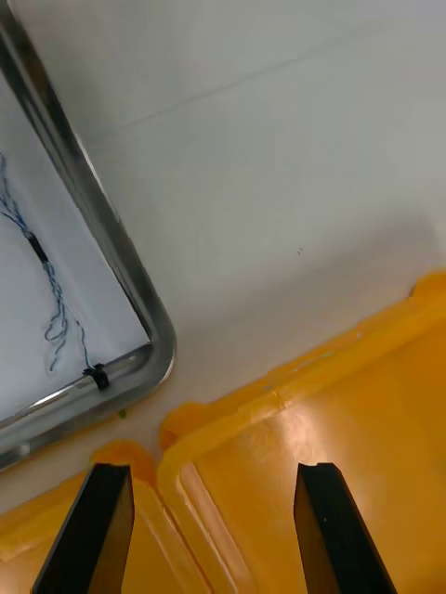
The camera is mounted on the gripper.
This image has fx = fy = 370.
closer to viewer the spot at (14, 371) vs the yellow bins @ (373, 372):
the spot at (14, 371)
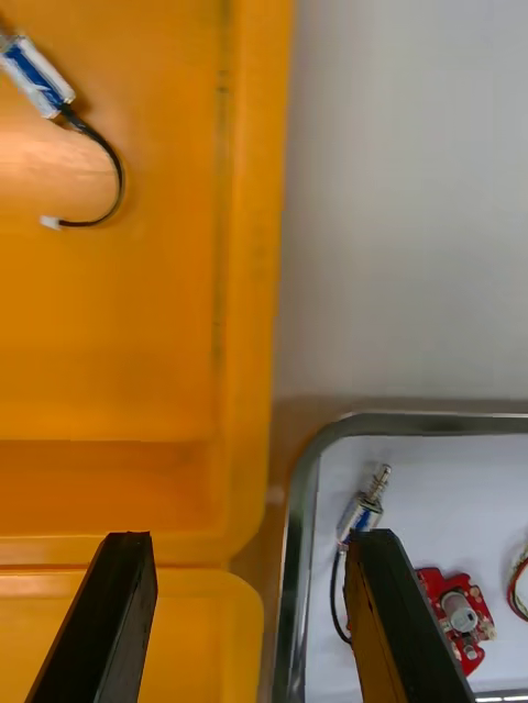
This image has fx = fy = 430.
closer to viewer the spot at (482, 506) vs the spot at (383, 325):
the spot at (383, 325)
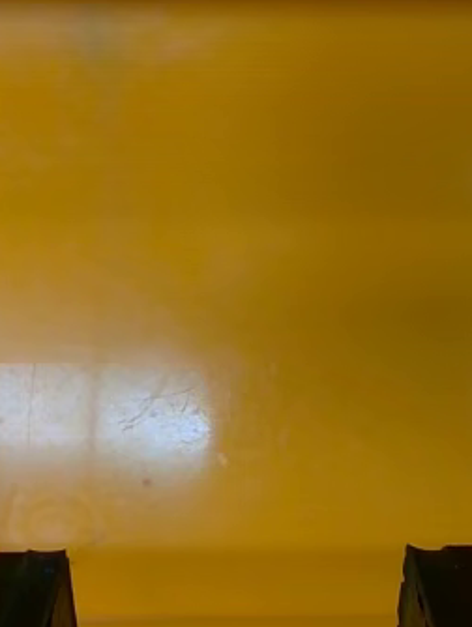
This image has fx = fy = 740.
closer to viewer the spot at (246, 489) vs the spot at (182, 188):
the spot at (182, 188)
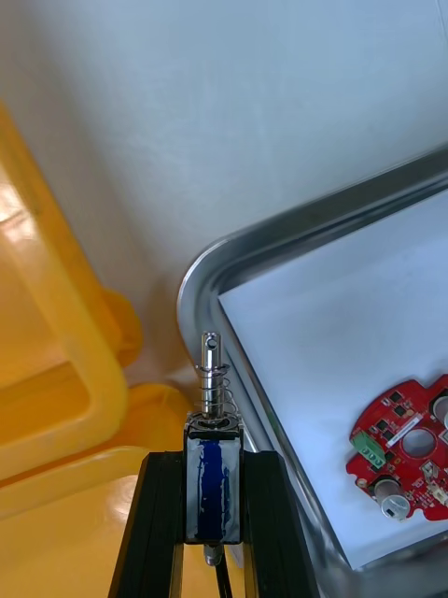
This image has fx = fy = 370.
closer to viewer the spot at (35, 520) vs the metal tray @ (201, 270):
the metal tray @ (201, 270)
